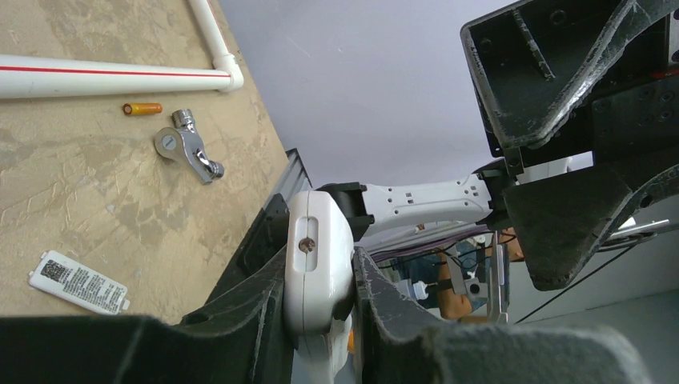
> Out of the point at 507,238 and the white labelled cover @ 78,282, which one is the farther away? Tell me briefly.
The point at 507,238, by depth.
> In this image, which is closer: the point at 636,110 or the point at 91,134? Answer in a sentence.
The point at 636,110 is in front.
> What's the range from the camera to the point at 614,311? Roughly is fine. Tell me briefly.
103 in from the camera.
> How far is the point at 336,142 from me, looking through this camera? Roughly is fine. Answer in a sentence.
The depth is 29 in.
